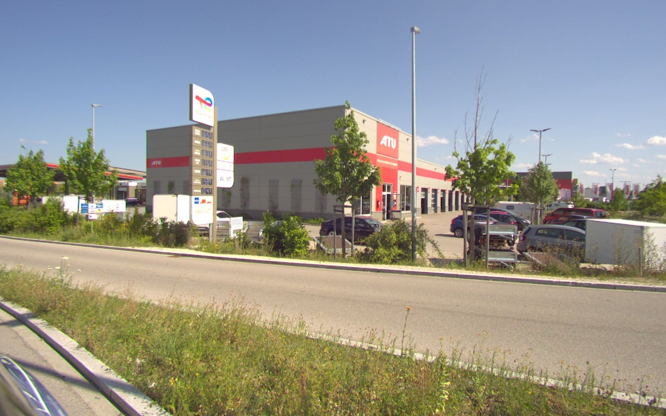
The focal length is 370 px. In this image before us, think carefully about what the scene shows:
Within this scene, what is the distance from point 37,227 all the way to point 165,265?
15016mm

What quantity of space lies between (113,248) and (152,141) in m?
29.6

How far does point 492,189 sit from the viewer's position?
36.8 ft

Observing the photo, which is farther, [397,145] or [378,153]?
[397,145]

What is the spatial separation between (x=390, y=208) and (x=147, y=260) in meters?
28.2

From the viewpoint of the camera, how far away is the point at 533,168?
27240 mm

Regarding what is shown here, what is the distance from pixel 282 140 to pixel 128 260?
21.3 m

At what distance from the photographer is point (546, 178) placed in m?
27.3

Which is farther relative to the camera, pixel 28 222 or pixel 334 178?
pixel 28 222

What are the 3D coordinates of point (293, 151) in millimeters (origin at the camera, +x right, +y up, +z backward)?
(-3275, 4570, -30639)

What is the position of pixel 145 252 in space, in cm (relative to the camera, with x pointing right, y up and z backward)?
(-649, -152, -1275)

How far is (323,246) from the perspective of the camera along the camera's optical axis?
13822 millimetres

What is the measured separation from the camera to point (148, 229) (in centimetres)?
1706

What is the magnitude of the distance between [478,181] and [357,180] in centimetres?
381

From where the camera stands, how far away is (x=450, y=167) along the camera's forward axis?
10.4 m

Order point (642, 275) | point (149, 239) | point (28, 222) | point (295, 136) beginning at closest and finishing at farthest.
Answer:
point (642, 275), point (149, 239), point (28, 222), point (295, 136)

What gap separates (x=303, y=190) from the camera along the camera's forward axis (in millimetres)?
30193

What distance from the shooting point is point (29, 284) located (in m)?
6.25

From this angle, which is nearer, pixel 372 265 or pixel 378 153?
pixel 372 265

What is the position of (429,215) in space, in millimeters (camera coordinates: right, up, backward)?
(13394, -962, -51974)

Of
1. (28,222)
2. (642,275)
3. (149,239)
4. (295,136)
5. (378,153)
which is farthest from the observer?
(378,153)

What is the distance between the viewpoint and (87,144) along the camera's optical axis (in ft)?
64.3

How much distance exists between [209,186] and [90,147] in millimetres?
9420
